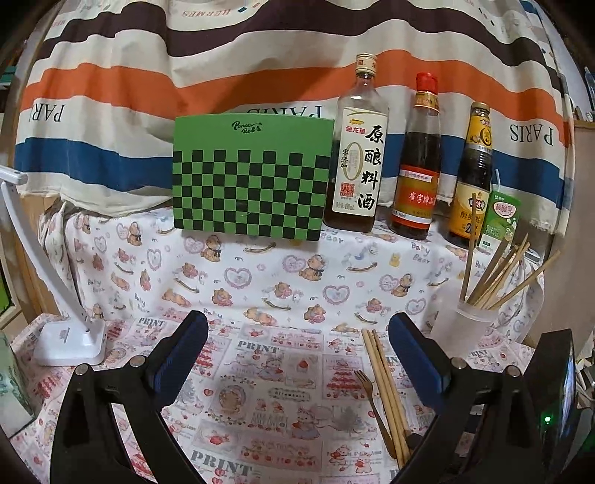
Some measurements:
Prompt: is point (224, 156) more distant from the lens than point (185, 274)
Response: No.

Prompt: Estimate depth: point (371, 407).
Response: 195 millimetres.

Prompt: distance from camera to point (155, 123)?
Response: 248 millimetres.

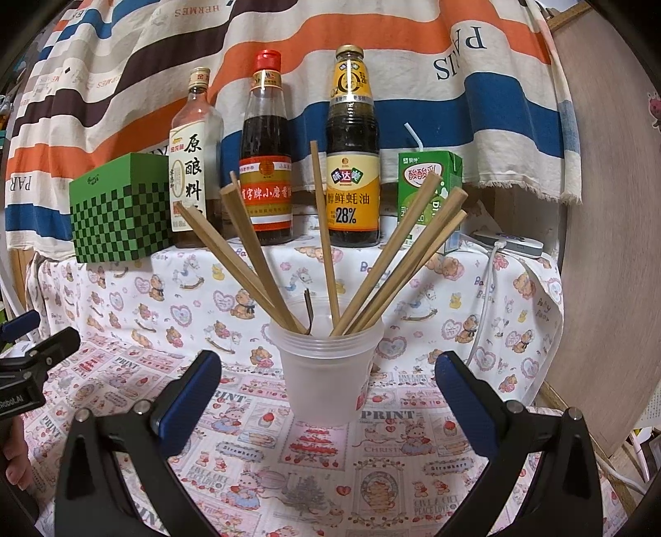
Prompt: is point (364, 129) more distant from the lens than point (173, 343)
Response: No.

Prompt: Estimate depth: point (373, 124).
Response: 231 millimetres.

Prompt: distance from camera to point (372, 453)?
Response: 174 millimetres.

